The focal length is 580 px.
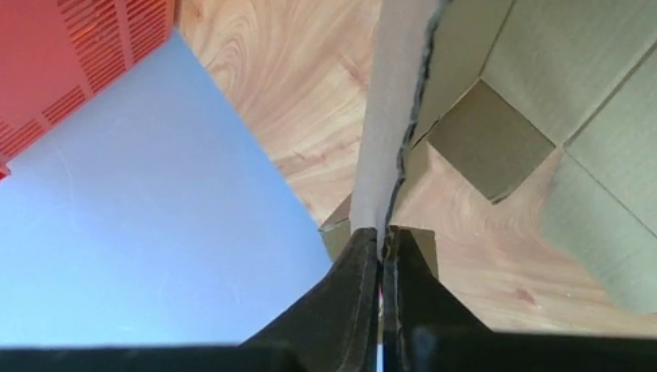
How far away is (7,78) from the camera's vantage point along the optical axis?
436mm

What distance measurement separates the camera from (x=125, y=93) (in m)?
0.677

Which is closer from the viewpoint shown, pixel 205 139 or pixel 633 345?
pixel 633 345

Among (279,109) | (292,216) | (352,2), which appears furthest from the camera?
(292,216)

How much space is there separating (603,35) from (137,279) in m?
0.591

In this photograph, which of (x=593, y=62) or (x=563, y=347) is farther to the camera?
(x=593, y=62)

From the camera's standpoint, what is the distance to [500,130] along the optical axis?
0.844 feet

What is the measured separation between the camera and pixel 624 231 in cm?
24.0

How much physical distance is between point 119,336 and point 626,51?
2.026 ft

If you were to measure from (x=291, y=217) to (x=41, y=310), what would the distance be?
0.287 m

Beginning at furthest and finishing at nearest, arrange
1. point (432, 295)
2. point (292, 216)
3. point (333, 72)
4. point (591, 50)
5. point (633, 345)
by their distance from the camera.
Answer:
point (292, 216) > point (333, 72) > point (591, 50) > point (432, 295) > point (633, 345)

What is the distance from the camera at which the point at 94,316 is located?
0.657 meters

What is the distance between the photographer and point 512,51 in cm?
23.1

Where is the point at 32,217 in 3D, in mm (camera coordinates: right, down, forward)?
(-314, 33, 646)

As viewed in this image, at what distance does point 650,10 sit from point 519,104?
0.274 ft

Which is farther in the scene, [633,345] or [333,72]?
[333,72]

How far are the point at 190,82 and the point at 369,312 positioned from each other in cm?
64.1

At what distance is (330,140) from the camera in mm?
468

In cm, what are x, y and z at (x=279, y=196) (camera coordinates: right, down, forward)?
(-5.8, 1.2, 71.7)

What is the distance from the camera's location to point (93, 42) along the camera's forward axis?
494 mm

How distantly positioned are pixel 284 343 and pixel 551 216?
230 mm

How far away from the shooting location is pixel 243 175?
27.83 inches

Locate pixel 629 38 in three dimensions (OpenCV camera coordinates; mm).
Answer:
(99, -48, 180)
